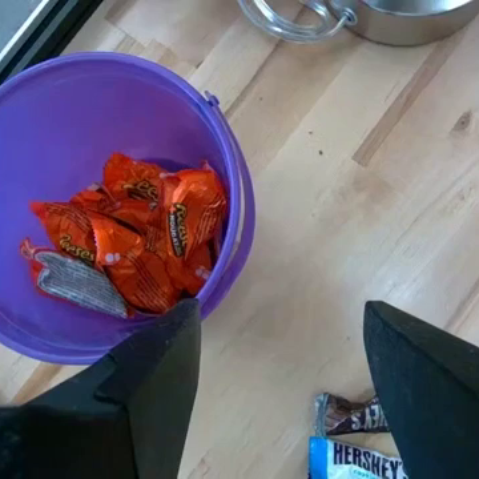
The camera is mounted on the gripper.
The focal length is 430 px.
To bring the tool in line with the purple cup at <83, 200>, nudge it left.
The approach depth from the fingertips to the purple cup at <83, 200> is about 7.2 inches.
